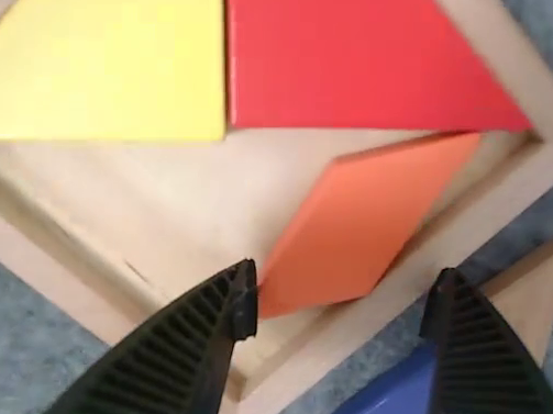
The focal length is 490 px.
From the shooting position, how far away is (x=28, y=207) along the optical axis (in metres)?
0.123

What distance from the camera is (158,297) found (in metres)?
0.133

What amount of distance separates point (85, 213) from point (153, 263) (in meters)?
0.021

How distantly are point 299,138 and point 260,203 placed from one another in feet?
0.063

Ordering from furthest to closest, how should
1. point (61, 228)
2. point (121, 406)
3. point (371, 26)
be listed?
point (61, 228), point (371, 26), point (121, 406)

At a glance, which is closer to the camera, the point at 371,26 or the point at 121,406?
the point at 121,406

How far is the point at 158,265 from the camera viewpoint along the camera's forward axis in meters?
0.130

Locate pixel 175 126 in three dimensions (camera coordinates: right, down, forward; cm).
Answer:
(-2.2, -1.8, 11.0)

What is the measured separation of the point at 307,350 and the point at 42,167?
0.266ft

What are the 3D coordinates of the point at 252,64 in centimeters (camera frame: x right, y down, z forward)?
(-0.5, -3.1, 10.6)

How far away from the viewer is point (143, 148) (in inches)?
4.72

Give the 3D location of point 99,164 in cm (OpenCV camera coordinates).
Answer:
(-4.3, -1.0, 12.1)

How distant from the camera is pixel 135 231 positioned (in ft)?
0.416

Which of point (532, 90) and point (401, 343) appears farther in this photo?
point (401, 343)

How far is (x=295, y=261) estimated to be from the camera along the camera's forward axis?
0.122 metres

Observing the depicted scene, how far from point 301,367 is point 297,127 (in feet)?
0.213

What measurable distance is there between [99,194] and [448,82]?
86mm

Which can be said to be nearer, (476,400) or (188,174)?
(476,400)

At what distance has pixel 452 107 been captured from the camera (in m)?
0.110

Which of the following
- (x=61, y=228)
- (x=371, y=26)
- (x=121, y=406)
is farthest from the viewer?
(x=61, y=228)

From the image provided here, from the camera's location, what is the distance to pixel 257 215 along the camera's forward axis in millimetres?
125

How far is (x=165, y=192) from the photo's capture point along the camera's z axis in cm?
12.3
